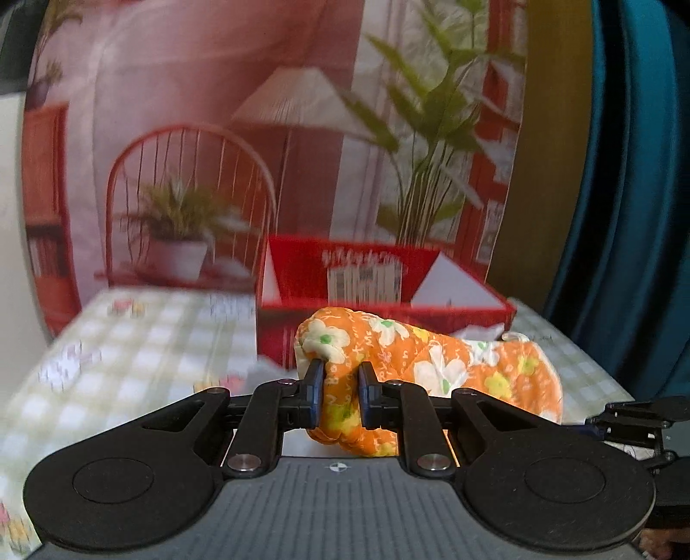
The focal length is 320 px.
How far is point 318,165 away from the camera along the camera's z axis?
584 millimetres

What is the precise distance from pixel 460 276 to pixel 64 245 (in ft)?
2.878

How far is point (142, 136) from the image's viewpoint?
1.681 feet

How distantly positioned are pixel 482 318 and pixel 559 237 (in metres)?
0.583

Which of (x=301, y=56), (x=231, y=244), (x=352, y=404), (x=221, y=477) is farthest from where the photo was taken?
(x=231, y=244)

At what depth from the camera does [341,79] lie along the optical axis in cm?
51.1

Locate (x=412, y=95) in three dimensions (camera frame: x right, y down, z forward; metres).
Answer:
(0.142, -0.378, 0.533)

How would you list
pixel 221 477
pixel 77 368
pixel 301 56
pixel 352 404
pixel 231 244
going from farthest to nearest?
pixel 231 244, pixel 301 56, pixel 77 368, pixel 352 404, pixel 221 477

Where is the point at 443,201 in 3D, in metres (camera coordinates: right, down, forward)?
(0.217, -0.186, 0.631)

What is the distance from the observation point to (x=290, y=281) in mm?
514

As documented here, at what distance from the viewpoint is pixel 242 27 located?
44.2cm

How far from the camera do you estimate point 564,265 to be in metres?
0.722

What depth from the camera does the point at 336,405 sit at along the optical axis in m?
0.135

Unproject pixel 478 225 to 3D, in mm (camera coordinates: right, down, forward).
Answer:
(308, -147, 658)

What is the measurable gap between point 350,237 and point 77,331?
21.09 inches

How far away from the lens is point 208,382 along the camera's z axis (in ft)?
1.162

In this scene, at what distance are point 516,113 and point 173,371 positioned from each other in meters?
0.786

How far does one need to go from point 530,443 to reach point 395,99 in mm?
626

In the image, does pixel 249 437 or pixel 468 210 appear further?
pixel 468 210

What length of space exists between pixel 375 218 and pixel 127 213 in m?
0.534

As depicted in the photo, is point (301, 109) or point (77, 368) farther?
point (301, 109)

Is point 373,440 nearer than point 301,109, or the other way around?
point 373,440

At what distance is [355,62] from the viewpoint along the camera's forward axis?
0.498 metres
